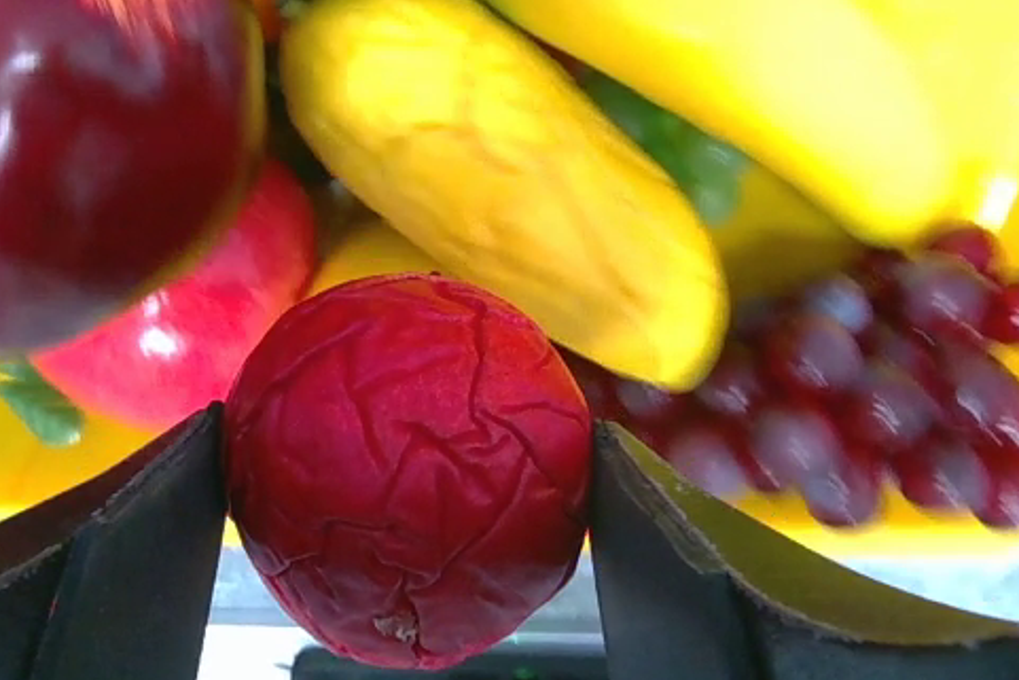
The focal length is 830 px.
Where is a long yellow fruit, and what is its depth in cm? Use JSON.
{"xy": [492, 164], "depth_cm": 16.8}
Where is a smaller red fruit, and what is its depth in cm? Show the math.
Pixel: (176, 333)
Edges: (87, 412), (312, 226)
Apparent span = √((312 − 87)² + (412 − 226)²) = 292 px
True span ≈ 7.3 cm
Distance = focal length × true span ÷ apparent span = 830 × 7.3 ÷ 292 = 20.8 cm
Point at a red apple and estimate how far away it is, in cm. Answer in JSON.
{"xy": [7, 58], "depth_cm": 10.6}
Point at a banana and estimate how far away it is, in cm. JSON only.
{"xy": [725, 34], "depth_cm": 16.0}
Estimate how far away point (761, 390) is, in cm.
20.4
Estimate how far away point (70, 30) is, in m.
0.11
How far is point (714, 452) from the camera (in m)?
0.21
